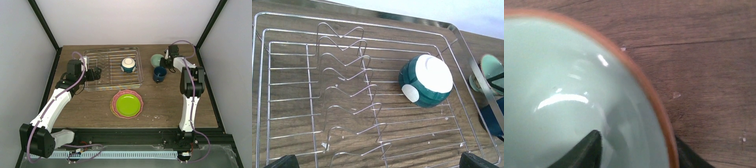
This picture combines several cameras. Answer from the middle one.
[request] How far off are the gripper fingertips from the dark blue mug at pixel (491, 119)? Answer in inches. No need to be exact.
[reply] Right now, the dark blue mug at pixel (491, 119) is 17 inches from the gripper tips.
